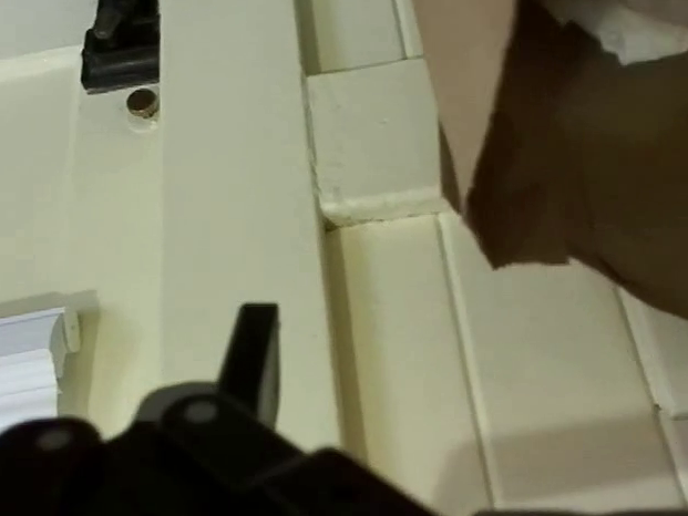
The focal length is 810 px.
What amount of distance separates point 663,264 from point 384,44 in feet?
0.854

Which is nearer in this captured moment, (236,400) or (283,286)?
(236,400)

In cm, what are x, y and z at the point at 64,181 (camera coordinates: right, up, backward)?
(-21.1, 5.8, -61.2)

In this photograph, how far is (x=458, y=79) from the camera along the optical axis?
173 mm

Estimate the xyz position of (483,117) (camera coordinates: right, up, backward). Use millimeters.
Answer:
(29, 29, -167)

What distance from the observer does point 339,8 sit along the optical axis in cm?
51.9

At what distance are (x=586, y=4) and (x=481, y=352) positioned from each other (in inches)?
6.87

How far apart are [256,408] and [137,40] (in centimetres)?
56.0

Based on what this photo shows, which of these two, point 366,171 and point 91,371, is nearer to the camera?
point 366,171

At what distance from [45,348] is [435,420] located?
0.803 ft

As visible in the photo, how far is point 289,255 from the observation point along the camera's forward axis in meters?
0.411

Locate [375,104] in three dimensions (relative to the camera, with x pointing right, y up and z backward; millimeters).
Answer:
(17, 86, -456)

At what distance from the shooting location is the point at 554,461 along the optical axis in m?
0.366

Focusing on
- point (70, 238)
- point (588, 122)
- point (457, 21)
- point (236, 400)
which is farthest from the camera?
point (70, 238)

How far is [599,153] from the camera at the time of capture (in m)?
0.309

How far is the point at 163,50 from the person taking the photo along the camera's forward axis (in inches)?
19.63

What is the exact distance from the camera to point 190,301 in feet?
1.332

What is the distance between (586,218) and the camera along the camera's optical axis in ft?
0.940

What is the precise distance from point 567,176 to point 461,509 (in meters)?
0.158

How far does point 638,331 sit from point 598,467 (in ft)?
0.230

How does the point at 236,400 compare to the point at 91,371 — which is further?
the point at 91,371

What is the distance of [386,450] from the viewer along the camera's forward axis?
37.6 centimetres

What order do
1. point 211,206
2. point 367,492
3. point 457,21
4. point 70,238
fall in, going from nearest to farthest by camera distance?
point 367,492
point 457,21
point 211,206
point 70,238
